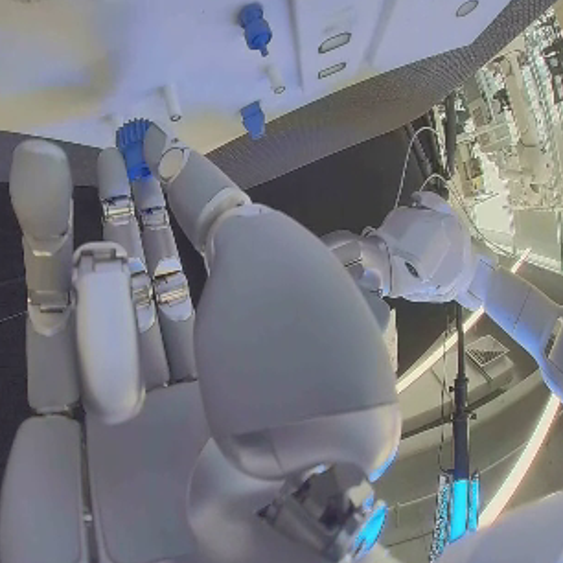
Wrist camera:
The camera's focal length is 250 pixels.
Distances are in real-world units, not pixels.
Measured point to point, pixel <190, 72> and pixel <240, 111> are 86 millimetres apart.
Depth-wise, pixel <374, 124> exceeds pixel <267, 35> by 351 millimetres.
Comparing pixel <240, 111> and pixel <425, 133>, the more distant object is pixel <425, 133>.
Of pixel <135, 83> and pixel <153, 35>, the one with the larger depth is pixel <135, 83>.
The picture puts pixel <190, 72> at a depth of 121 millimetres.
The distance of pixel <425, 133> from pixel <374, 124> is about 364 millimetres.
